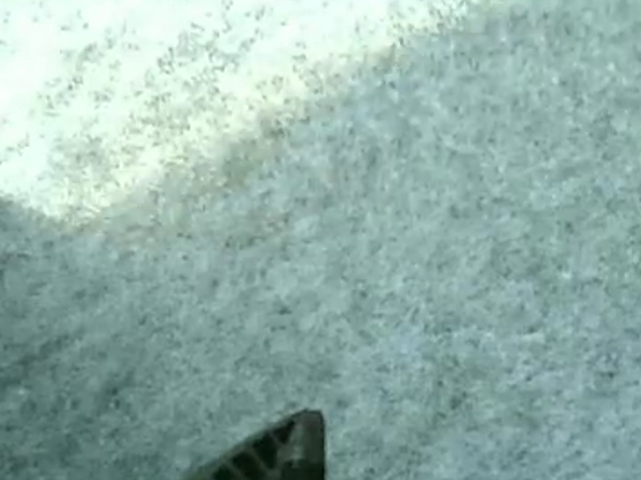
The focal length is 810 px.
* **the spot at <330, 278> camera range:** 16.0 cm
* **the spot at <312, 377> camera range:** 15.4 cm
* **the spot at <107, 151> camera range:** 18.2 cm
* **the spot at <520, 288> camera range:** 15.0 cm
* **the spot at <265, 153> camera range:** 17.3 cm
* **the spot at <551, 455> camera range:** 13.9 cm
